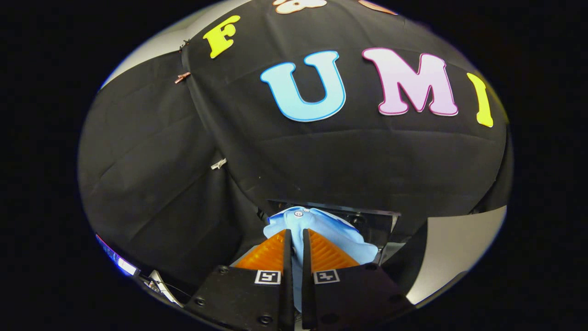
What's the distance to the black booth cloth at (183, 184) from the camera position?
668 millimetres
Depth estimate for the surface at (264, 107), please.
629 millimetres
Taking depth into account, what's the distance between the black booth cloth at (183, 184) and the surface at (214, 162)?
259 millimetres
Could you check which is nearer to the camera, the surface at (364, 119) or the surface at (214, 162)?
the surface at (364, 119)
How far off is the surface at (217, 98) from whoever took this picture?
680 millimetres
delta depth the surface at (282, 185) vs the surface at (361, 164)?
281 millimetres
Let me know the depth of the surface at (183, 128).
644 millimetres
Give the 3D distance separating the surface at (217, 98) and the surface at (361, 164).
868 millimetres
